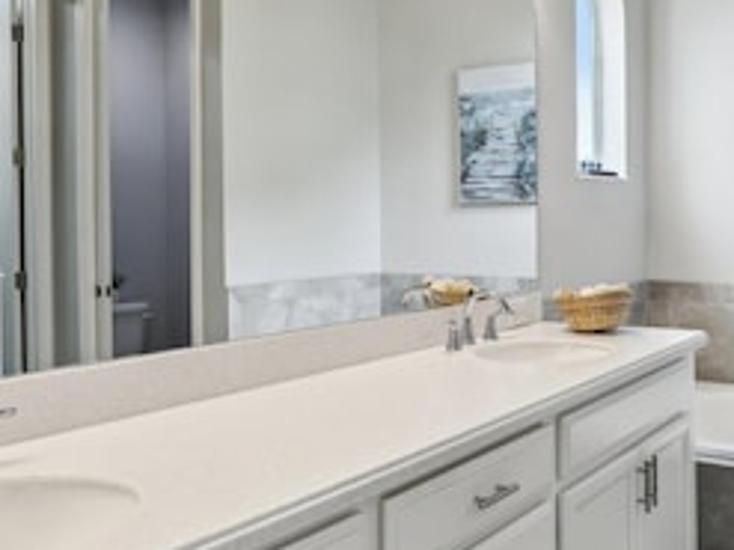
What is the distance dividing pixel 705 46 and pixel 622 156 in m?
0.55

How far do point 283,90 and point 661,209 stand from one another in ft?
6.64

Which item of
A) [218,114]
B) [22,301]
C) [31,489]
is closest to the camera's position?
[31,489]

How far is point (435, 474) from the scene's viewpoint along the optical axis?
4.43ft

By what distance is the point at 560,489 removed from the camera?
1724mm

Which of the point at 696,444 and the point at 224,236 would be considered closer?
the point at 224,236

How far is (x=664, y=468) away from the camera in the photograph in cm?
223

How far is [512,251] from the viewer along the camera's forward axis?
2.53 m

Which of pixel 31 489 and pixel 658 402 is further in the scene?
pixel 658 402

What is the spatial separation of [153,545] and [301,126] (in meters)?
1.20

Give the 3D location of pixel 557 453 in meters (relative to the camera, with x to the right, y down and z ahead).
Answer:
(0.37, 0.34, 1.71)

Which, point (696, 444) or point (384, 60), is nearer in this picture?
point (384, 60)

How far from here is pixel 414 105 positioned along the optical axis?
2.25 m

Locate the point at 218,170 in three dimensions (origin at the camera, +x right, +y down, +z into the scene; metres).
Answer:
(-0.29, -0.21, 1.76)

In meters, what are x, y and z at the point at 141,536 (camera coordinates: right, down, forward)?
(-0.23, 0.26, 0.94)

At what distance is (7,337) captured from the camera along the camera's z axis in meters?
1.38

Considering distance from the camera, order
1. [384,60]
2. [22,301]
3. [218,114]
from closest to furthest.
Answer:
1. [22,301]
2. [218,114]
3. [384,60]

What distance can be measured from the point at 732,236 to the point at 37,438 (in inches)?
106

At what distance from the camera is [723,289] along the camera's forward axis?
10.8 feet

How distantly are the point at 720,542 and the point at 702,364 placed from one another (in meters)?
0.96

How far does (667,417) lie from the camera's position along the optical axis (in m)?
2.25

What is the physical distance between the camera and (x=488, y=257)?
8.04 ft

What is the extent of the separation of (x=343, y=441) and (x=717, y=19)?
2627 mm
